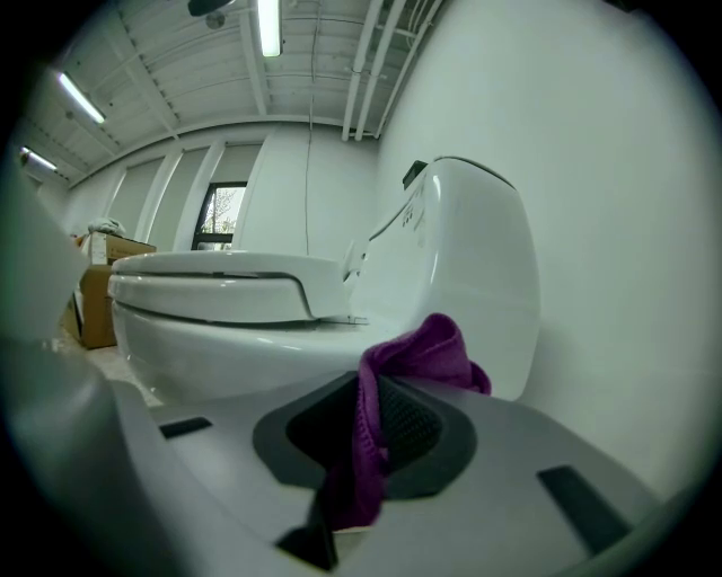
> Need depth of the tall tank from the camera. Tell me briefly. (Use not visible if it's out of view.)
I'd say 14.3 centimeters.
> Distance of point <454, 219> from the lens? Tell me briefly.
14.9 centimeters, roughly.
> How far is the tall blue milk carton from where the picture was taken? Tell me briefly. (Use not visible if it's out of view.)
not visible
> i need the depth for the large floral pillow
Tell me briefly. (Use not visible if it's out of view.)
not visible
